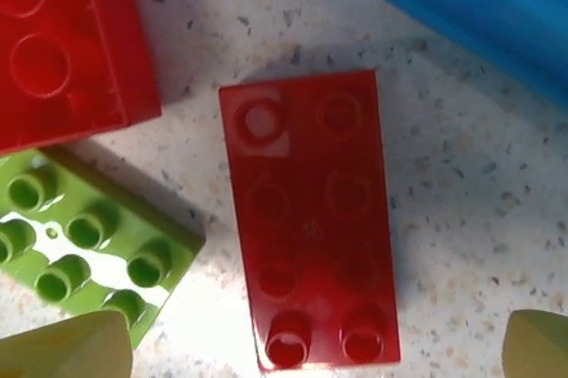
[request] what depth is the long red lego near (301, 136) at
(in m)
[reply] 0.101 m
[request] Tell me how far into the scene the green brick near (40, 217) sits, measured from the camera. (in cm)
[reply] 11.7 cm
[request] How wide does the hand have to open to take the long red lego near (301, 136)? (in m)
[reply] 0.031 m
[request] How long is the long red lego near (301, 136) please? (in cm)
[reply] 6.2 cm
